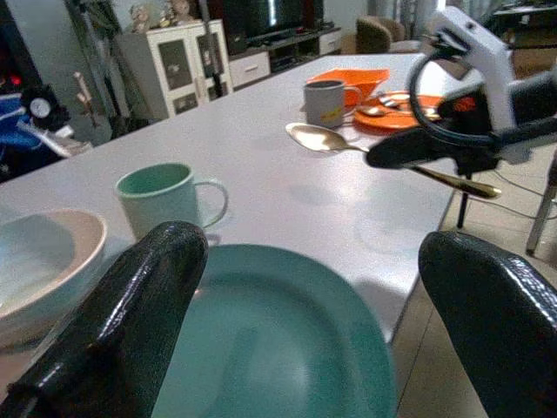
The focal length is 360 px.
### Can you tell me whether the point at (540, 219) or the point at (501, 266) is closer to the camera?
the point at (501, 266)

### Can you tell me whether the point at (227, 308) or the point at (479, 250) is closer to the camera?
the point at (479, 250)

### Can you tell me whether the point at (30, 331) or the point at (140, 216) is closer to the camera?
the point at (30, 331)

